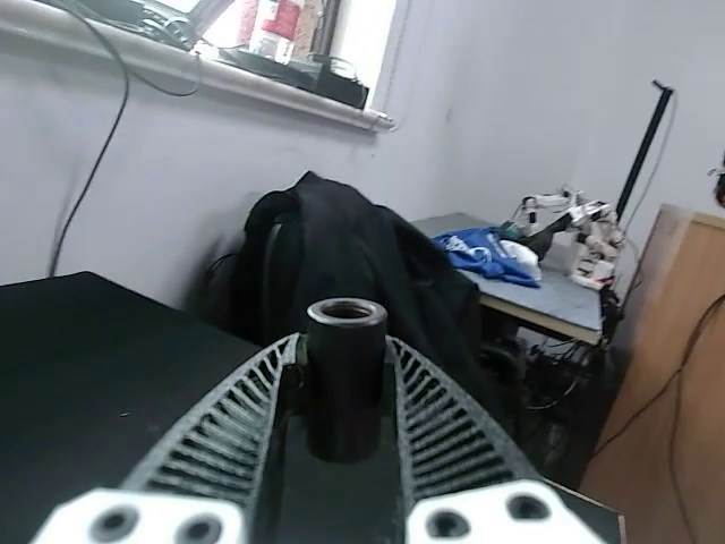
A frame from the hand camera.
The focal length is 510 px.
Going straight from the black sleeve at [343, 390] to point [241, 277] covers 66 cm.
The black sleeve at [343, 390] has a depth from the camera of 13 cm.
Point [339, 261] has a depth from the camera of 73 cm.
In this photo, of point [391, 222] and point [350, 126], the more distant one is point [350, 126].
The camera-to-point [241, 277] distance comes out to 76 cm.
